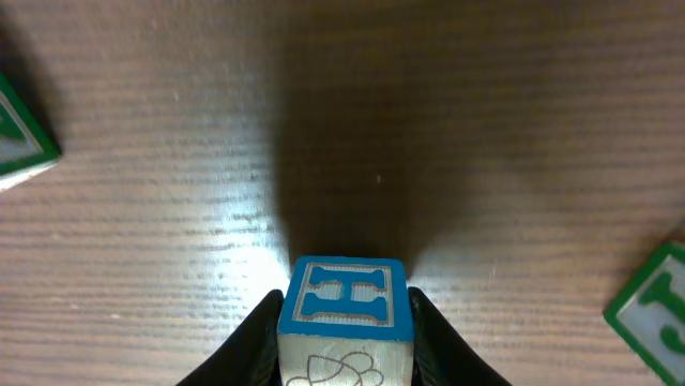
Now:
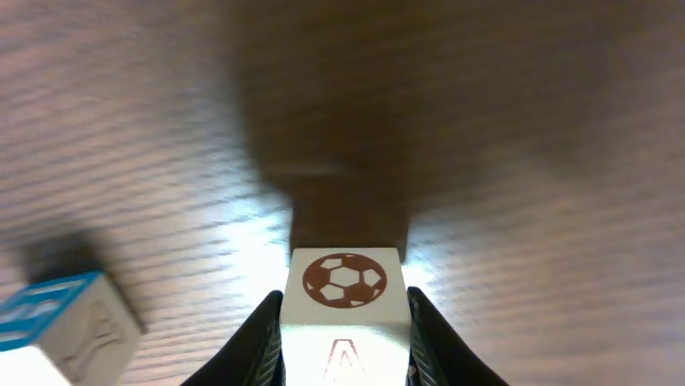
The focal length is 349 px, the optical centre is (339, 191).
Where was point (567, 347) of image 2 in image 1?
out of view
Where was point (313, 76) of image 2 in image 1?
out of view
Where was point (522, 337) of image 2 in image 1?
out of view
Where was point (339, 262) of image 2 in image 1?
moved
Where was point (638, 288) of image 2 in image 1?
out of view
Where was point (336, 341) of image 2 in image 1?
moved
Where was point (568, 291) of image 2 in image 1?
out of view
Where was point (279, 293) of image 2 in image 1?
on the gripper
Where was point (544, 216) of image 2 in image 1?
out of view
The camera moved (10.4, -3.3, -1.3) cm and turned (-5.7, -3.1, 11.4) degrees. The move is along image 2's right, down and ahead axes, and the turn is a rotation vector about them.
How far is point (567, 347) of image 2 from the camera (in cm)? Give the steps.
Match in image 1: out of view, so can't triangulate
Estimated depth ≈ 11.9 cm
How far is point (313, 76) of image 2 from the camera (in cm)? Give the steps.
Match in image 1: out of view, so can't triangulate
Estimated depth ≈ 8.4 cm
